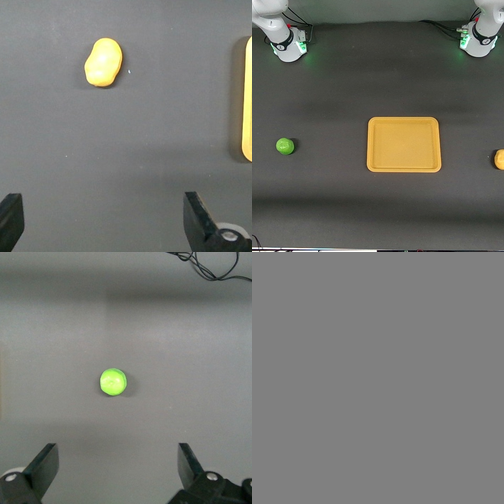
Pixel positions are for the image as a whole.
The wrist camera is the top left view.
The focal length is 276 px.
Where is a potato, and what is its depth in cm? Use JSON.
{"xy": [103, 61], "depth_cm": 51.4}
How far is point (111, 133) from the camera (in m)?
0.580
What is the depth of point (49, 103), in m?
0.574
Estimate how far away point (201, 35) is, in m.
0.556
